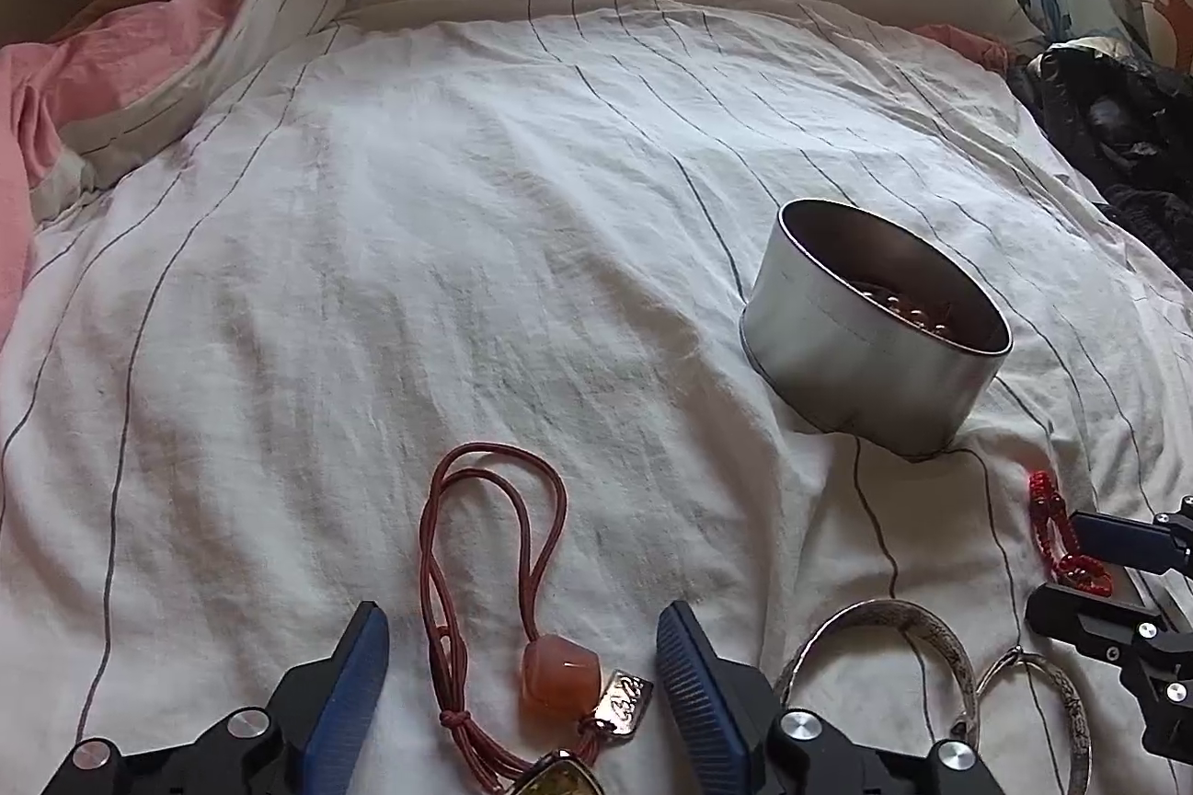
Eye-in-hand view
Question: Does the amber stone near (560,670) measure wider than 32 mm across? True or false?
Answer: false

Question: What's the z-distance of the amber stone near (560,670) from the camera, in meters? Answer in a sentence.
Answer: The camera sees the amber stone near (560,670) at a depth of 0.106 m.

